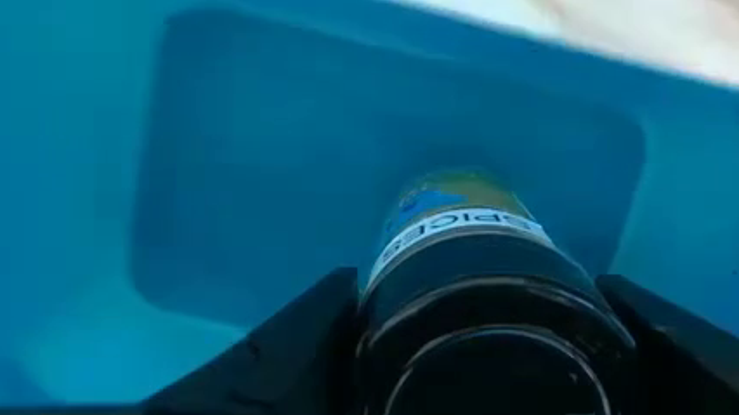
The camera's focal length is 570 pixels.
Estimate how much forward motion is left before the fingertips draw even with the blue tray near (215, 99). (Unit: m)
about 0.088 metres
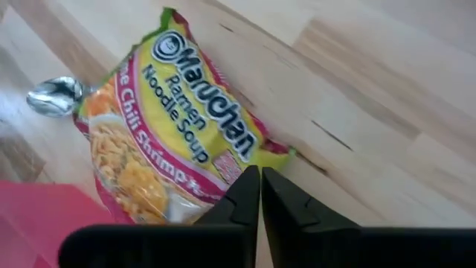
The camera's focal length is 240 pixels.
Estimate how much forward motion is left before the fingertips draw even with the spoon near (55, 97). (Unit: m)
about 0.117 metres
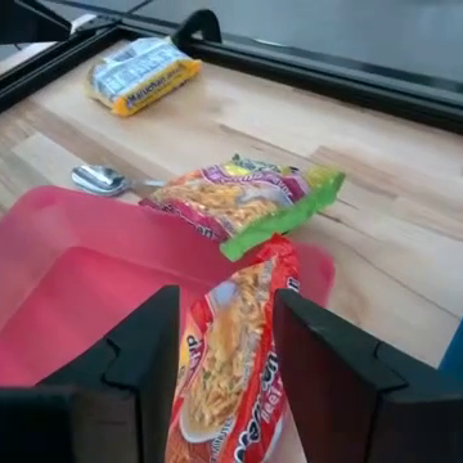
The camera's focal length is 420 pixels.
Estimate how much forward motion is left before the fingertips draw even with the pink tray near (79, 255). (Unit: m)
about 0.255 metres
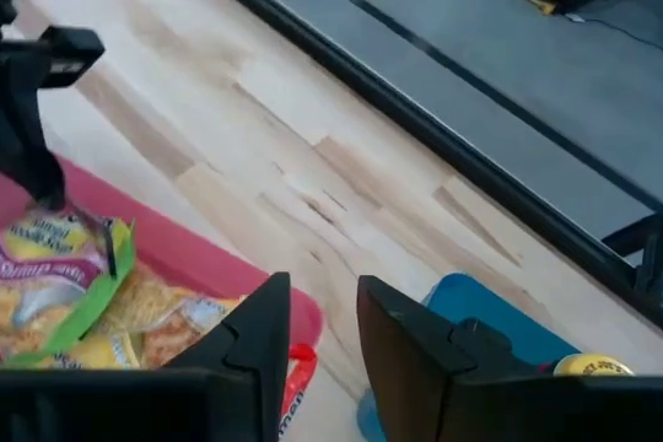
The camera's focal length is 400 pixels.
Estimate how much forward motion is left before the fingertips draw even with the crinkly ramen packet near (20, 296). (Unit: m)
about 0.098 metres
